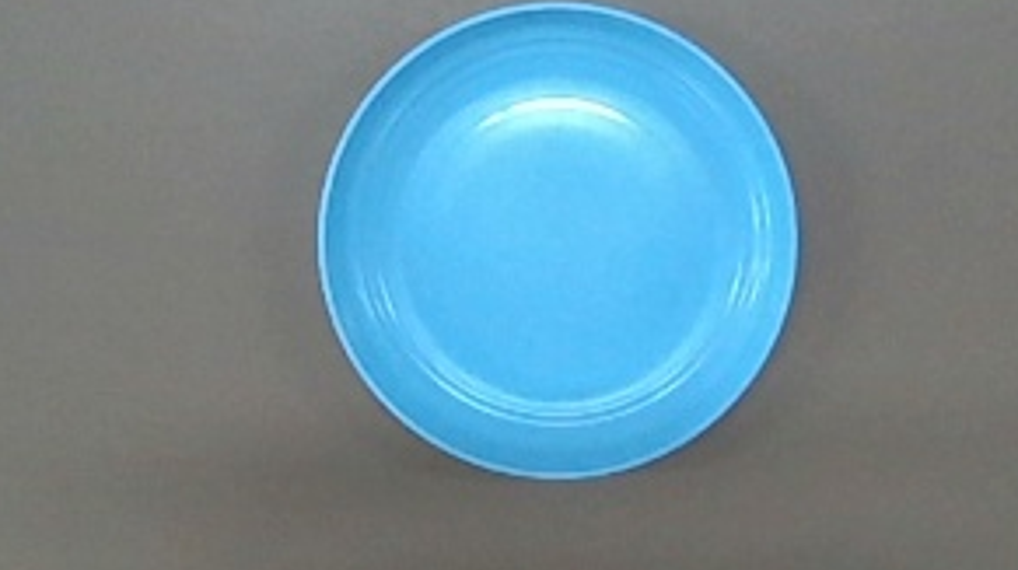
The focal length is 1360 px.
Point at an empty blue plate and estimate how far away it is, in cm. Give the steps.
Position in the image: (557, 236)
Endpoints: (316, 241), (799, 241)
Apparent span = 799 - 316 = 483 px
Real span ≈ 19.9 cm
Depth = focal length × real span / apparent span = 1360 × 19.9 / 483 = 56.0 cm
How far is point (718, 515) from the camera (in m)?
0.59
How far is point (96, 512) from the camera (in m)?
0.60
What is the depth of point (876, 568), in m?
0.59
